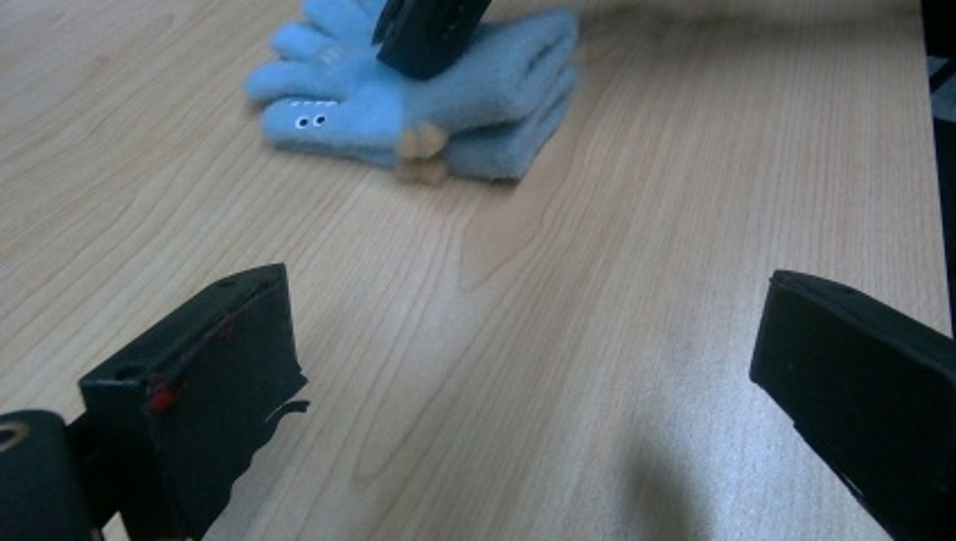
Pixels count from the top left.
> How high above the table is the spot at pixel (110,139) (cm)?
0.0 cm.
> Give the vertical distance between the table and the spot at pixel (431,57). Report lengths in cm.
3.1 cm.
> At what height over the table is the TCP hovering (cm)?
2.5 cm.
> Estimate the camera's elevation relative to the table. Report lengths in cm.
12.2 cm.
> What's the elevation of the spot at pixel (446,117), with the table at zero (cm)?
2.2 cm.
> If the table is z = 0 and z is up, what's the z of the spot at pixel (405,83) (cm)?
2.1 cm.
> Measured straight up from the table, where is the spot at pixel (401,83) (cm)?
2.1 cm.
